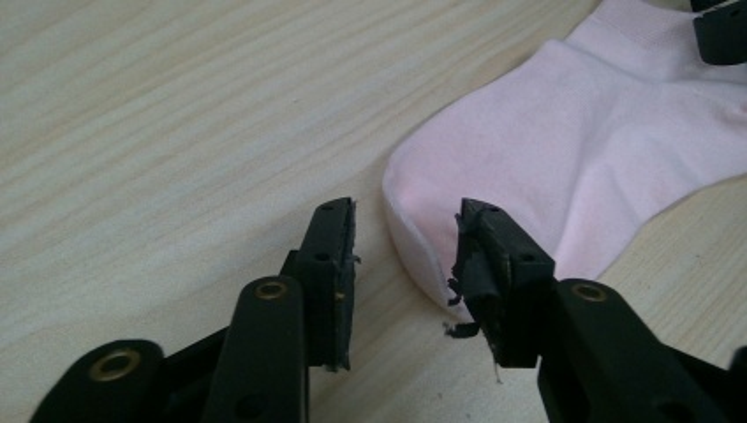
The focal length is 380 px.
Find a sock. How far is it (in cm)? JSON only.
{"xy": [564, 166], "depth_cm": 13.5}
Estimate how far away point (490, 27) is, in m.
0.160
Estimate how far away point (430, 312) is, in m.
0.120
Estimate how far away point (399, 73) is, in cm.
14.7
